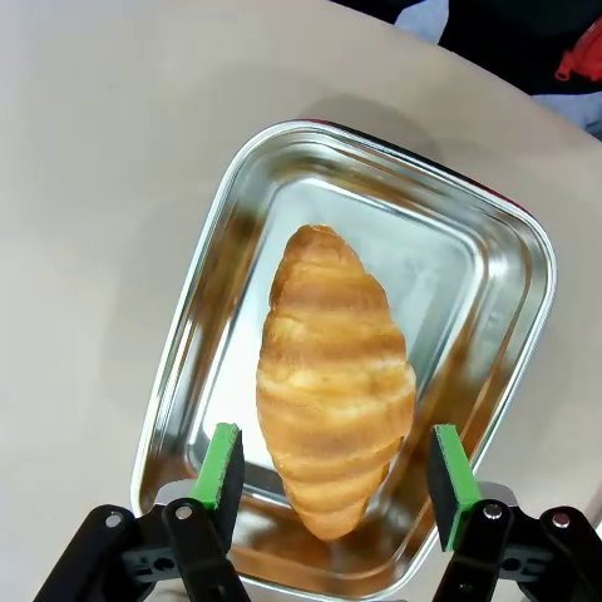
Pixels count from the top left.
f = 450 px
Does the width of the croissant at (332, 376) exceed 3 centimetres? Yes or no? yes
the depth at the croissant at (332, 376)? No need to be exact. about 17 centimetres
